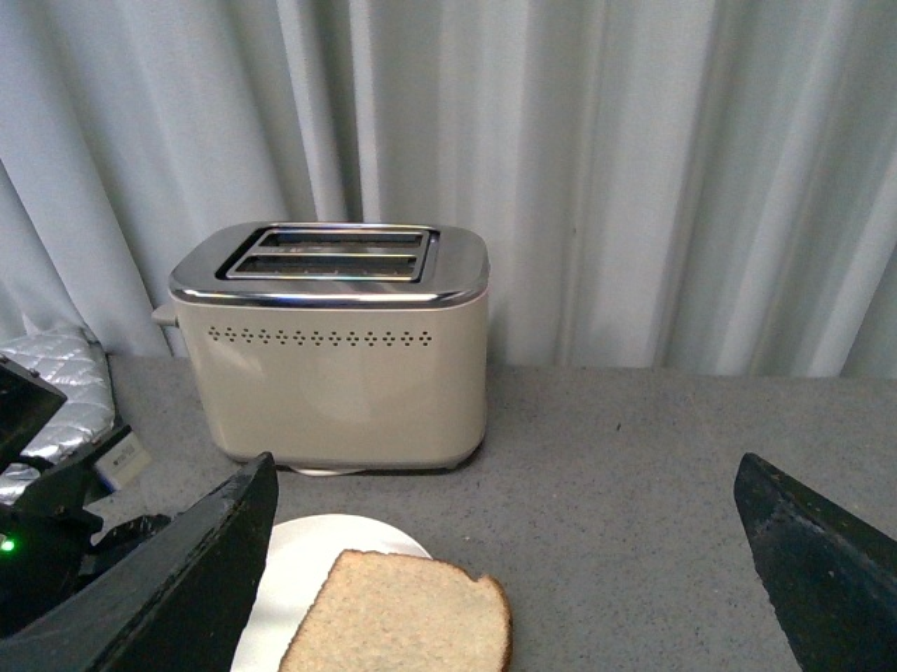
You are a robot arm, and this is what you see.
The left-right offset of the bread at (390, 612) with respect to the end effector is 1.8 in left.
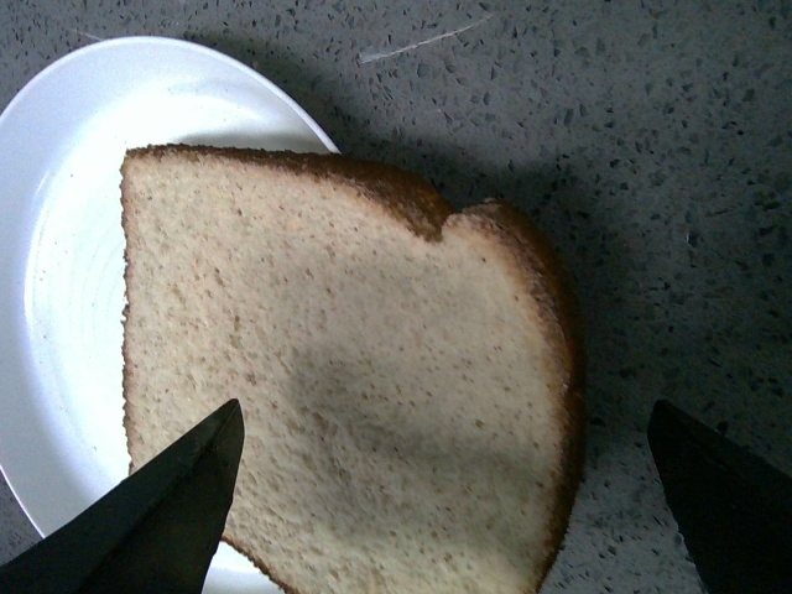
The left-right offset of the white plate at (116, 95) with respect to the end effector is 3.6 in left.
